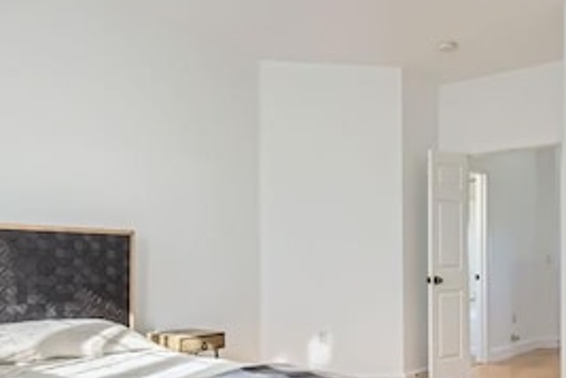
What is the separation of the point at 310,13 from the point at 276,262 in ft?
5.93

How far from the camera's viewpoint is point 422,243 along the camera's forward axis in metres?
4.84

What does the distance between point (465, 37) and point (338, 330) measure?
94.0 inches

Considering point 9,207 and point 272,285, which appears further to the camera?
point 272,285

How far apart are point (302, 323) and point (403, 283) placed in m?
0.91

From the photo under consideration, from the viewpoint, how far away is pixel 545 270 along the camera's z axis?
22.1 ft

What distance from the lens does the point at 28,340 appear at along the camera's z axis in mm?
2866

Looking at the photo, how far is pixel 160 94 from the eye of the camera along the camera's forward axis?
4.13 metres

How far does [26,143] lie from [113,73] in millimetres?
727

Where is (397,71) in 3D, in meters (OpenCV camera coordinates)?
(0.97, -0.94, 4.79)

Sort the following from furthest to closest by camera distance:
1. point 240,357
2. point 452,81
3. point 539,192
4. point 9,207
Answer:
1. point 539,192
2. point 452,81
3. point 240,357
4. point 9,207

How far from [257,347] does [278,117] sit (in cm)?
180

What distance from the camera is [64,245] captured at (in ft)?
11.4

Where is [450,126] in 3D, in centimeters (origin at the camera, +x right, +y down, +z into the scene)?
(154, -55, 513)

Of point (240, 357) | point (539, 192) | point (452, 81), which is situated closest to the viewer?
point (240, 357)

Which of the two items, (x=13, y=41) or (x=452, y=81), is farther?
(x=452, y=81)

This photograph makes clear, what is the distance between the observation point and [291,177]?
459cm

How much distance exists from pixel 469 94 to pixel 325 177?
1.56 m

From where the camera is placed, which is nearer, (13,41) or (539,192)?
(13,41)

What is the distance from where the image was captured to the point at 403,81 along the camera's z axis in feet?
15.9

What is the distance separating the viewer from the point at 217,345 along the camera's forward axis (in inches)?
145

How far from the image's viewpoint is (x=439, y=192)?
4749 millimetres

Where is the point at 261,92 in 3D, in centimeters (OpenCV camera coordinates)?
(-13, -73, 469)
